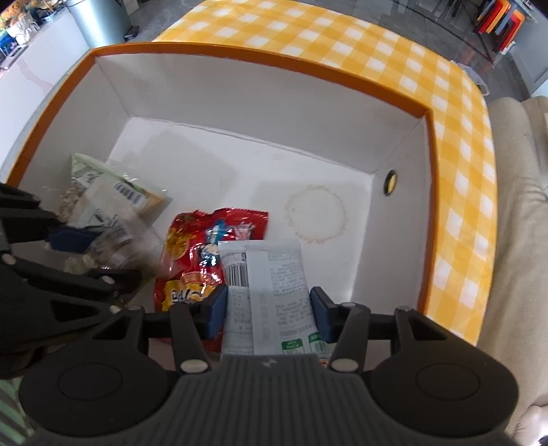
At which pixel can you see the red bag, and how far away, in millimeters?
(205, 247), 188 millimeters

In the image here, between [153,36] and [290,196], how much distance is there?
120.9 centimetres

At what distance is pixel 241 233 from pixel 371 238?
4.43 inches

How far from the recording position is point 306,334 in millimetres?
118

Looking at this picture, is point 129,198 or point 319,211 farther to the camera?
point 319,211

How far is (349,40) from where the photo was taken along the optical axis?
30.8 centimetres

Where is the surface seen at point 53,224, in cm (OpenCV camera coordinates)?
(-13.9, -0.4, 12.0)

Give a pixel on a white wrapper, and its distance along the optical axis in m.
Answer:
(270, 292), 0.136 m

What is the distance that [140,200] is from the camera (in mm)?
198

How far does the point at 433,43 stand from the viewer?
1.006 m

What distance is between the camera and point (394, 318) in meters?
0.084

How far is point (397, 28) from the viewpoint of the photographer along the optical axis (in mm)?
1003

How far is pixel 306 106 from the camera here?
0.184m

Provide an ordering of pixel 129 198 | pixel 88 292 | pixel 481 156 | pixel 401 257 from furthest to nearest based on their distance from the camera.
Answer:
pixel 481 156, pixel 129 198, pixel 401 257, pixel 88 292

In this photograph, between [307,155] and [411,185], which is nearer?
[411,185]

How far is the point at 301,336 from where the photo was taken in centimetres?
11.8

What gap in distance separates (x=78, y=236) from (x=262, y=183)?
16.7 centimetres

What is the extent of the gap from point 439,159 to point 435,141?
0.169 meters

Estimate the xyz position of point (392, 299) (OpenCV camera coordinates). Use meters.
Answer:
(0.077, 0.043, 0.146)
